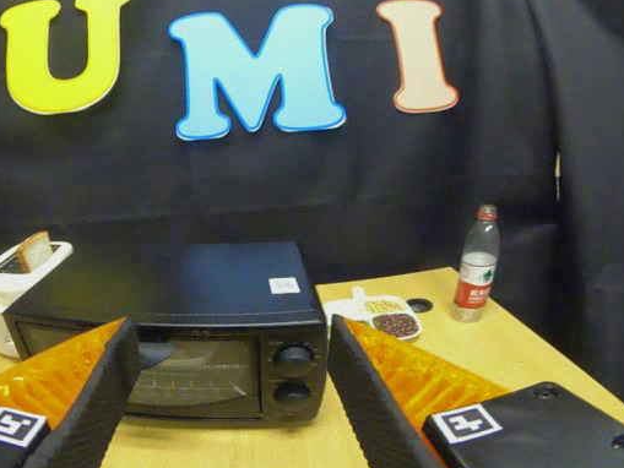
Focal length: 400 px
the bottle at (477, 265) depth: 24 in
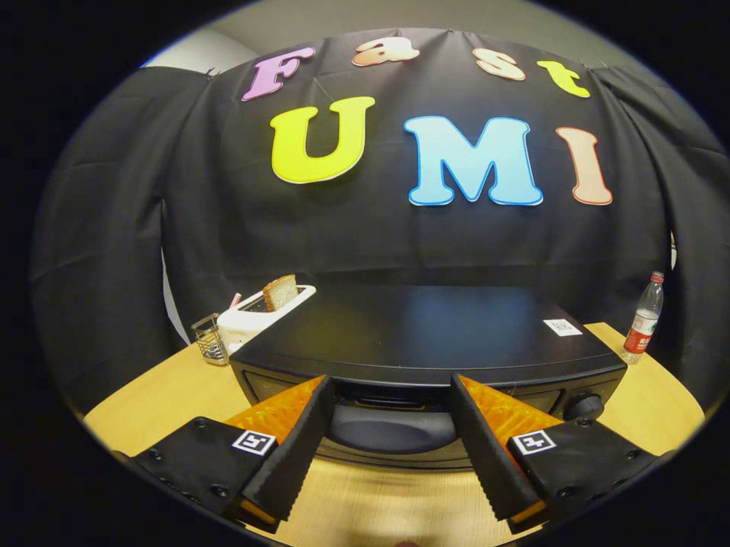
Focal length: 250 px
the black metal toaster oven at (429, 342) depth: 7 in
